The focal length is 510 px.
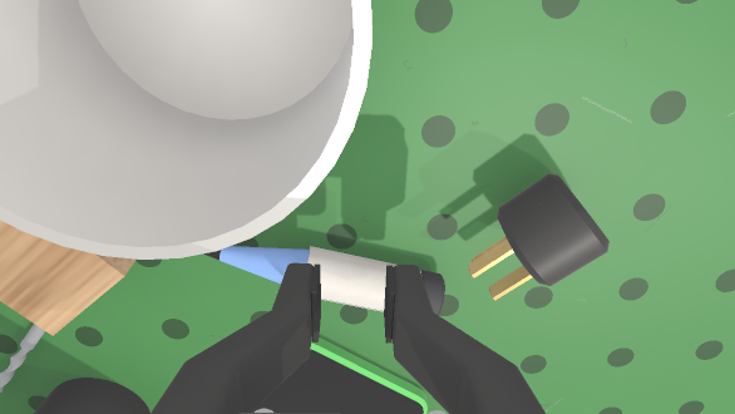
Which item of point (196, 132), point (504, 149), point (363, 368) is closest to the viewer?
point (196, 132)

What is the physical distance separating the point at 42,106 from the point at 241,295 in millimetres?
108

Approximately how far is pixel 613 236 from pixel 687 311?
55mm

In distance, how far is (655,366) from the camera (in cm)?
22.8

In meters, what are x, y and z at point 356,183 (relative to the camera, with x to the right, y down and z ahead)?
(-0.004, -0.008, 0.182)

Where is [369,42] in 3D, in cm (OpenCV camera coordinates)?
(0.0, -2.6, 8.1)

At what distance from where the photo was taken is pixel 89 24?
0.151m

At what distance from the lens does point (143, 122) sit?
0.479 feet

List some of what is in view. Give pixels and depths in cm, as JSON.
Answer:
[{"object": "marker", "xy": [338, 274], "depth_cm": 18.1}, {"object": "cube", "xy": [38, 274], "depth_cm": 15.3}, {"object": "plug", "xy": [542, 236], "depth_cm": 15.5}]

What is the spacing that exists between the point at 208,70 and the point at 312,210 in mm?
60

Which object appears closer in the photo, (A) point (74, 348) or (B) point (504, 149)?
(B) point (504, 149)

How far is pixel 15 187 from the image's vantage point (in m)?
0.100

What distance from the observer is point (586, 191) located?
184mm

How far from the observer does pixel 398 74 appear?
0.163 meters

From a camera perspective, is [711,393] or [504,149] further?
[711,393]

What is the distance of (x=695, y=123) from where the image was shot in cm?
17.2

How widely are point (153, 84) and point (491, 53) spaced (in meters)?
0.107

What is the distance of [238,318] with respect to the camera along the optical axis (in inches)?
8.34
